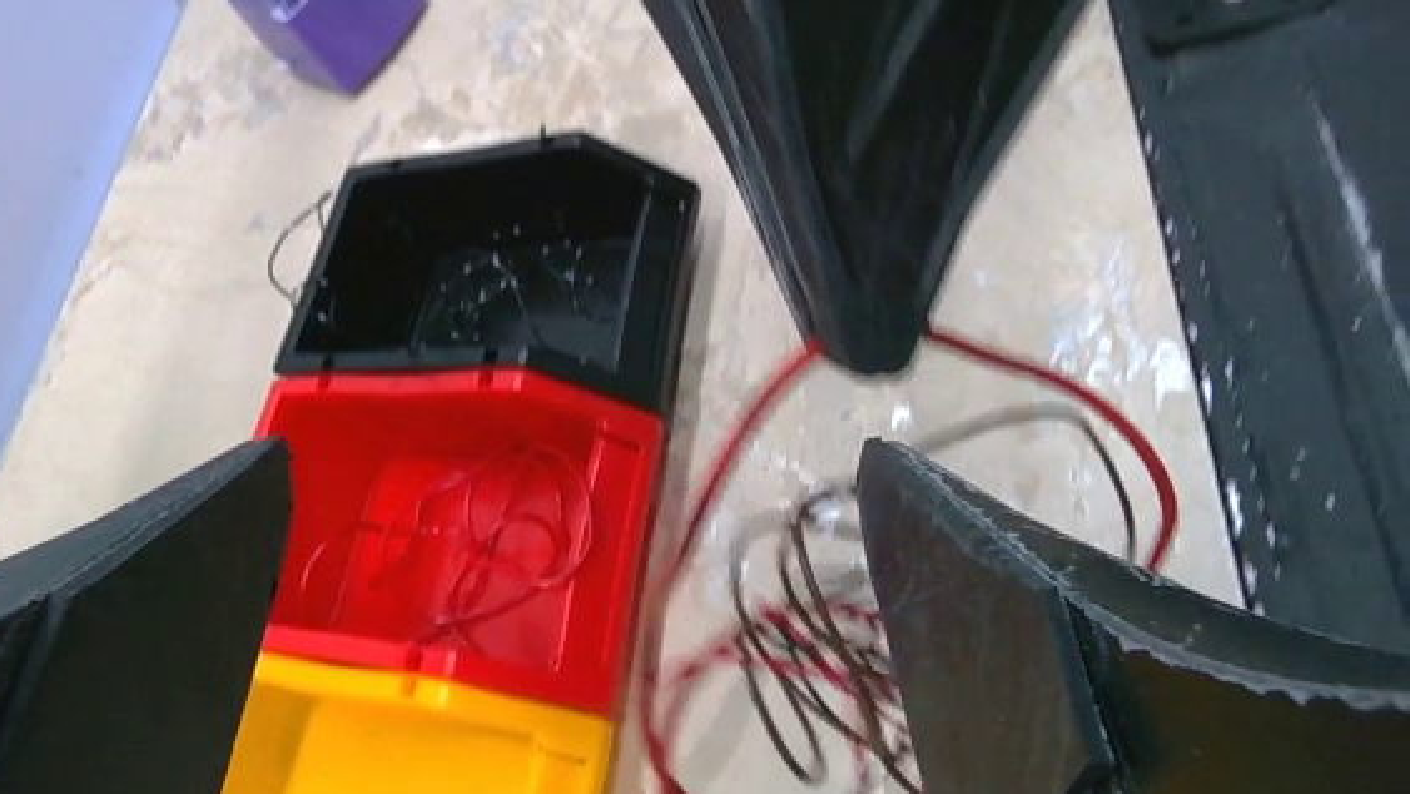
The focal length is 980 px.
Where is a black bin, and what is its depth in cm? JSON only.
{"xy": [539, 251], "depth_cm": 52.1}
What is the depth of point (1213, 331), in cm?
36.1
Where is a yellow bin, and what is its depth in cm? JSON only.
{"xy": [376, 787], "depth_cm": 41.6}
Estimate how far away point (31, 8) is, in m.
0.762
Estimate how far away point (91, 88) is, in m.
0.800
